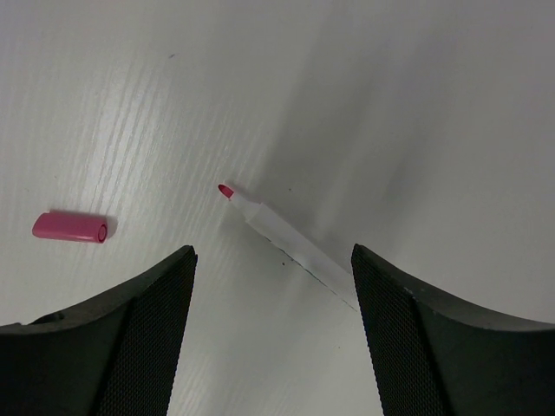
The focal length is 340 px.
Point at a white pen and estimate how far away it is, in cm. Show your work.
Pixel: (266, 223)
Edge pixels: (285, 253), (300, 233)
Apparent span = √((300 - 285)² + (253 - 233)²) = 25 px
True span ≈ 1.3 cm
Distance = focal length × true span / apparent span = 340 × 1.3 / 25 = 17.7 cm
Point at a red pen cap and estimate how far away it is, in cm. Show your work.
Pixel: (55, 225)
Edge pixels: (34, 223), (107, 230)
Apparent span = √((107 - 34)² + (230 - 223)²) = 73 px
True span ≈ 3.4 cm
Distance = focal length × true span / apparent span = 340 × 3.4 / 73 = 15.8 cm
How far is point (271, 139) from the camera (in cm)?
15.9
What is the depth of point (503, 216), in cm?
17.2
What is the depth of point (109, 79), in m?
0.151
